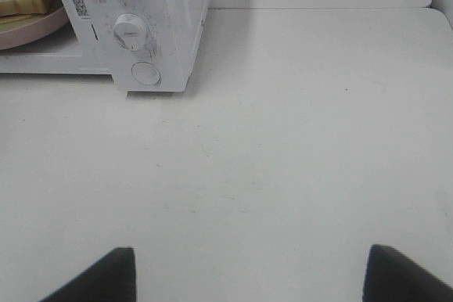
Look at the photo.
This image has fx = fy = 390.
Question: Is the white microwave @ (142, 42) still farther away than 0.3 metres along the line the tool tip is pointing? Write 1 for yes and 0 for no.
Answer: 1

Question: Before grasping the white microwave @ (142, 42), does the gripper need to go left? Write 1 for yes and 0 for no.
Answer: 1

